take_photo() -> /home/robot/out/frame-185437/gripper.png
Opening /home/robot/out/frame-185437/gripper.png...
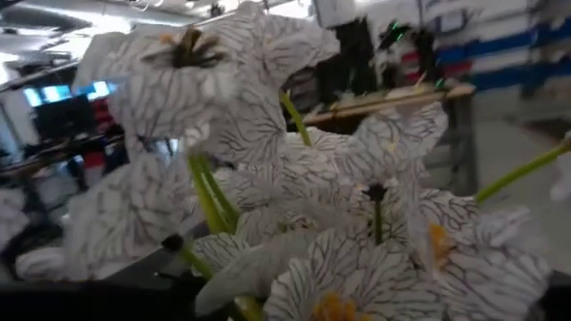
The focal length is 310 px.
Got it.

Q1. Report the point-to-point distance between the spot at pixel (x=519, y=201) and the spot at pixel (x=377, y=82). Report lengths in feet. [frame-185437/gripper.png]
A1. 4.5

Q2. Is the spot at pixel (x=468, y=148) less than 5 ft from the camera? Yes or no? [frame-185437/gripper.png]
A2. no

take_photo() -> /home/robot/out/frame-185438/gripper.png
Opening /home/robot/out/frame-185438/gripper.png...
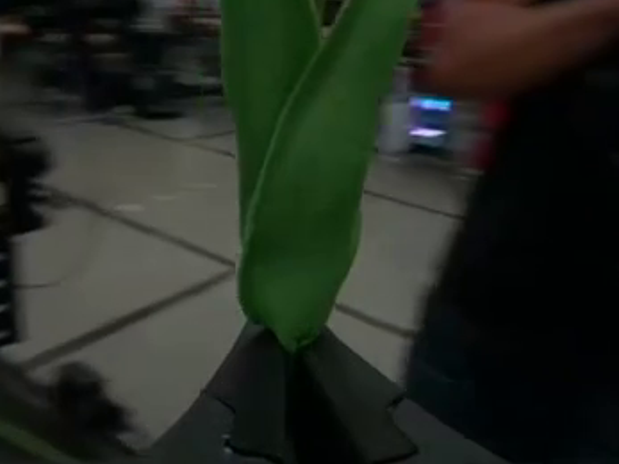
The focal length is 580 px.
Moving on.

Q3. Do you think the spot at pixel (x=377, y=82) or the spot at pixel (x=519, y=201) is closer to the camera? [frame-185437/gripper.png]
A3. spot at pixel (x=519, y=201)

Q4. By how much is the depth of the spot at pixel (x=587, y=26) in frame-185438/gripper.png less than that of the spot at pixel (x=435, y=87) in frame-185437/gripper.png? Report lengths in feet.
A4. 6.0

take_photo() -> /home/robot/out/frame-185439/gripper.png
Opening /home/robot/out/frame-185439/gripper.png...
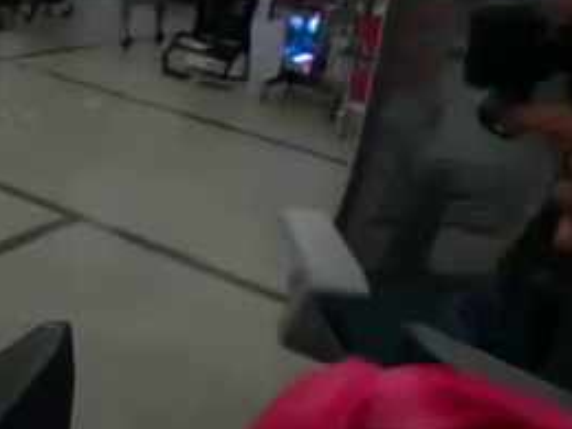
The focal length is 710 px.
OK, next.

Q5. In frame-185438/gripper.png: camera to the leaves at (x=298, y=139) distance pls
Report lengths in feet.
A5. 0.3

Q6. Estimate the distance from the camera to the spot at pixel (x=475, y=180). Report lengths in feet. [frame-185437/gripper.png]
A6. 7.9

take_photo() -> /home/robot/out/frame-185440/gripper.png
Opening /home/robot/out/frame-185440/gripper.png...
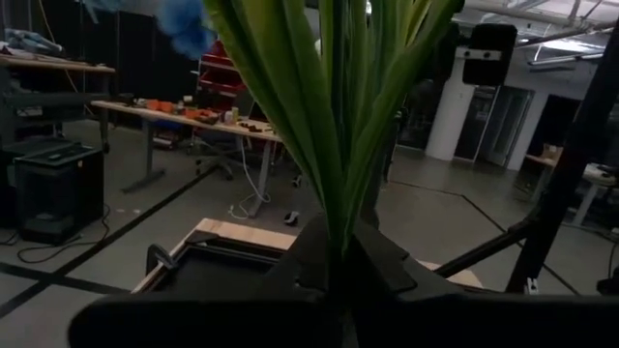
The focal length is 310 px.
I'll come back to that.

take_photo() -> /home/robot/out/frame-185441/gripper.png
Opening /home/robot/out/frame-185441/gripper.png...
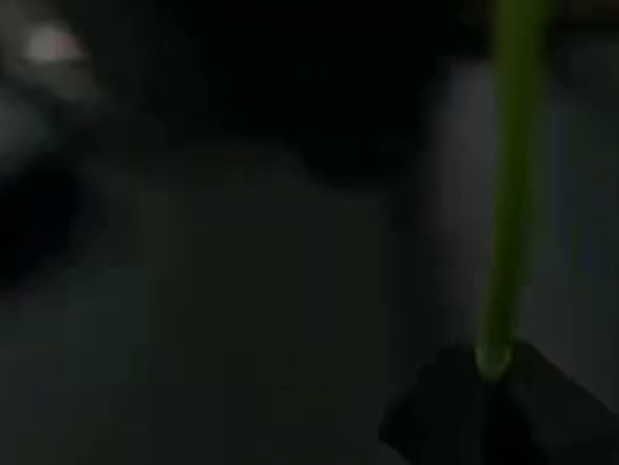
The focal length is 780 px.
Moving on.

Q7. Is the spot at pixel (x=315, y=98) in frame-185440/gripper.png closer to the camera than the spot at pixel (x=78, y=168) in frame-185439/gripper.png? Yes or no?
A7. yes

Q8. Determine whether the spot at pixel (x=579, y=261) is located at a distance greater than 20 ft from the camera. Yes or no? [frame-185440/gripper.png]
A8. no

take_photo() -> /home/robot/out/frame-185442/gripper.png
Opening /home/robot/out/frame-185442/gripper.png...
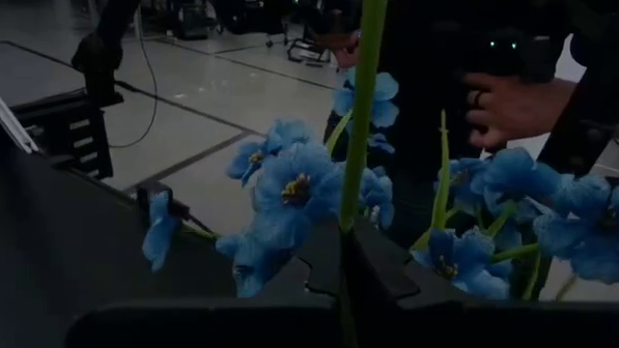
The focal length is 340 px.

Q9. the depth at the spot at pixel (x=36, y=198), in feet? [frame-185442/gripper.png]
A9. 1.7

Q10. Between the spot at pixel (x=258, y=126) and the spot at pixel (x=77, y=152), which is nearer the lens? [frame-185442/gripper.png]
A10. spot at pixel (x=77, y=152)

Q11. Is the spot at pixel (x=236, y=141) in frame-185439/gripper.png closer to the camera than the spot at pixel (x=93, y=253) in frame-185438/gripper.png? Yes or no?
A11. no

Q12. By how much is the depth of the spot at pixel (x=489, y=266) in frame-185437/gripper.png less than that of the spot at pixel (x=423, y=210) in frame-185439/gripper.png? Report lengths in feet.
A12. 4.4

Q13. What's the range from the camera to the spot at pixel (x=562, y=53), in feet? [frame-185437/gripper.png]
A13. 12.9

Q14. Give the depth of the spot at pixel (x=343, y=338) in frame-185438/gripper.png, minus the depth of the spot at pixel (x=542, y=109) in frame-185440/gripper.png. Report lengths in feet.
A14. -10.3

